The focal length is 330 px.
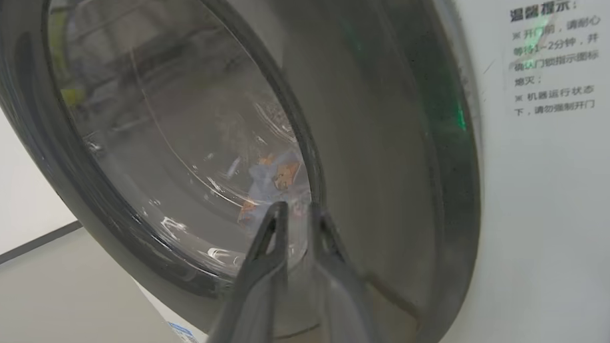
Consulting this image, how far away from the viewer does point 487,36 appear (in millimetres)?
139

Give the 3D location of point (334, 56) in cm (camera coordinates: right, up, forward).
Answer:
(1.2, 4.9, 13.7)

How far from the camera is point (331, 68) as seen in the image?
14.0 centimetres

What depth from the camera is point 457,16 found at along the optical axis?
13.9 cm

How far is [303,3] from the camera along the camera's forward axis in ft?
0.436

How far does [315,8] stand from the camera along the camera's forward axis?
13.1cm

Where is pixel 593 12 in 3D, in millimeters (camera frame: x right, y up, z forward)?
(106, 59, 118)

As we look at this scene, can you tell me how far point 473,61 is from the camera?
0.145 metres

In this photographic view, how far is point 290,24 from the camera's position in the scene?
0.140m

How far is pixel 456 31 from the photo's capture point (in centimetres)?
14.2

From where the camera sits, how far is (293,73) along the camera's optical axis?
0.488 feet
